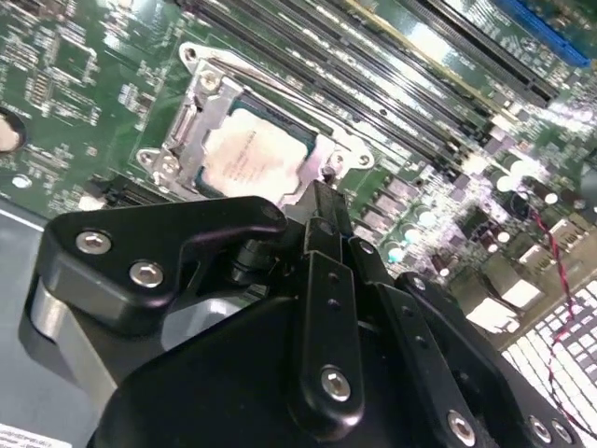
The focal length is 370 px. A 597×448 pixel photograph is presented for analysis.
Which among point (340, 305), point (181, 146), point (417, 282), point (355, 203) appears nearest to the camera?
point (340, 305)

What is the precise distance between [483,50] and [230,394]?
16.7cm

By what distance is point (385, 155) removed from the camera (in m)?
0.186

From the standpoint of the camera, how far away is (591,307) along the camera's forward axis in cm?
17.8

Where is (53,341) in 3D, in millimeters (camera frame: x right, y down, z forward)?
(-50, 24, 74)

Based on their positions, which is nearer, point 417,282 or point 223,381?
point 223,381

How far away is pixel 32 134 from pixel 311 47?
144 mm

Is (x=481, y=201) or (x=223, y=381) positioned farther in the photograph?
(x=481, y=201)

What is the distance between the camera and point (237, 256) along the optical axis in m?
0.107

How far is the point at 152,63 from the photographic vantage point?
166 mm

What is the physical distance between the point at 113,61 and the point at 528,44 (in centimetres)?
18.5

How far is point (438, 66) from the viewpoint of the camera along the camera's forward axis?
6.48 inches

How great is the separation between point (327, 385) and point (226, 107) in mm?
139

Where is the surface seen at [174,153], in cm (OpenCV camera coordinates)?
(-6.0, -3.4, 18.1)

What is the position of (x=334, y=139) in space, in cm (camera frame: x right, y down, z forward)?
(1.8, -4.0, 18.1)

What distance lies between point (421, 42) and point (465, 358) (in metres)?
0.131

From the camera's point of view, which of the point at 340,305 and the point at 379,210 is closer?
the point at 340,305

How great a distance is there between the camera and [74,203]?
0.661ft

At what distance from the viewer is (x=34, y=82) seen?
171 mm

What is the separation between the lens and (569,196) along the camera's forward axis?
0.625 ft

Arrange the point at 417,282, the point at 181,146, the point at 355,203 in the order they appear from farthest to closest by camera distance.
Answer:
the point at 355,203 → the point at 181,146 → the point at 417,282

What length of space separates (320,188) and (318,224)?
38mm

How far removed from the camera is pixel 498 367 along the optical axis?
0.093 metres
